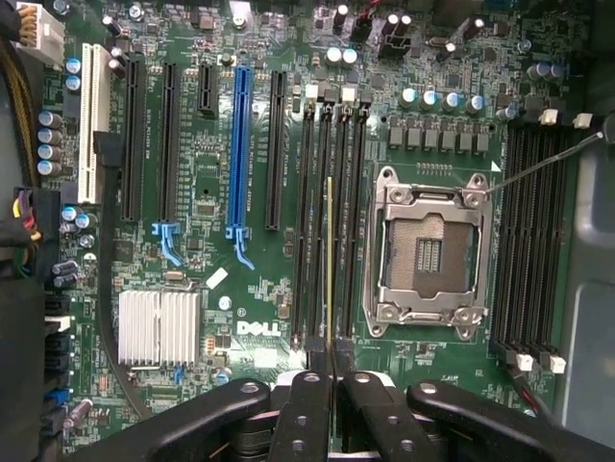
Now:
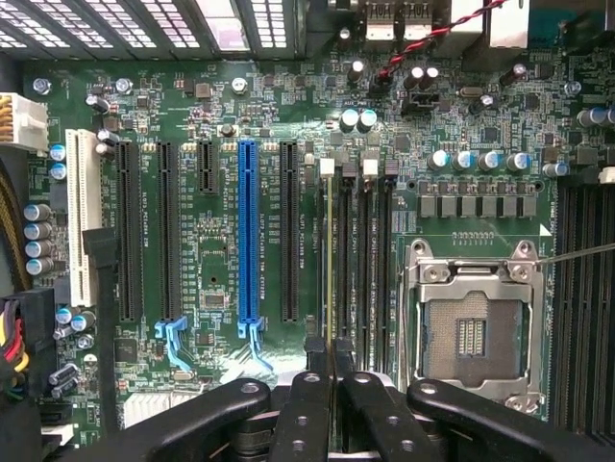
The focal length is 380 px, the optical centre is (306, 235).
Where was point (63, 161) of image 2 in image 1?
[78, 73]
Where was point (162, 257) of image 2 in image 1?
[162, 166]
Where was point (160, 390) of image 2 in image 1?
[152, 288]
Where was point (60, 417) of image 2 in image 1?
[60, 306]
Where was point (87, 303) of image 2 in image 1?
[92, 201]
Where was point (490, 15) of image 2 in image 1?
out of view
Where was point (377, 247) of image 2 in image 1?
[351, 172]
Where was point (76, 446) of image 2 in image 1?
[71, 339]
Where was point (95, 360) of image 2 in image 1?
[94, 259]
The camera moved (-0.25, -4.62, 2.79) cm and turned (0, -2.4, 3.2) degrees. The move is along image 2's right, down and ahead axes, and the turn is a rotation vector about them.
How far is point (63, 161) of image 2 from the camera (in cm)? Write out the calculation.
Match in image 1: (78, 73)
Lens distortion: small
Corrected for the turn = (78, 73) rotated by (0, 2.4, -3.2) degrees = (91, 89)
Shift in y = 89 - 161 = -72 px
Pixels from centre = 89 - 235 = -146 px
Depth = (focal length * move down - pixels from centre * move ahead) / shift = (380 * (-4.62) - (-146) * 2.79) / (-72) = (-1755.6 - (-407.34)) / (-72) = -1348.26 / (-72) = 18.7 cm
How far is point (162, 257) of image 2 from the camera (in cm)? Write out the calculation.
Match in image 1: (162, 166)
Lens distortion: small
Corrected for the turn = (162, 166) rotated by (0, 2.4, -3.2) degrees = (176, 175)
Shift in y = 175 - 257 = -82 px
Pixels from centre = 175 - 235 = -60 px
Depth = (focal length * move down - pixels from centre * move ahead) / shift = (380 * (-4.62) - (-60) * 2.79) / (-82) = (-1755.6 - (-167.4)) / (-82) = -1588.2 / (-82) = 19.4 cm
